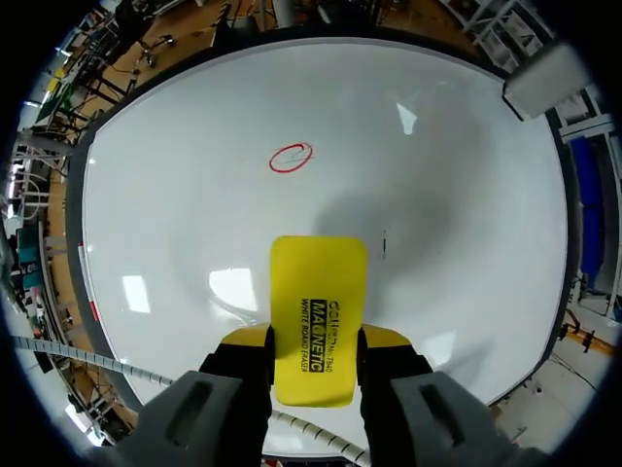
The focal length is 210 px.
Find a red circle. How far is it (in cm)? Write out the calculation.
Pixel: (290, 158)
Edges: (269, 167), (313, 149)
Size in pixels = sqrt((313 - 269)^2 + (167 - 149)^2) = 48 px
True size: about 3.9 cm
Depth = focal length * true size / size in pixels = 210 * 3.9 / 48 = 17.1 cm
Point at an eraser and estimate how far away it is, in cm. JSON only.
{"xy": [319, 321], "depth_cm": 9.0}
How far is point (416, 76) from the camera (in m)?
0.152
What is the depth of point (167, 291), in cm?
17.2
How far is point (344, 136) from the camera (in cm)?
16.0
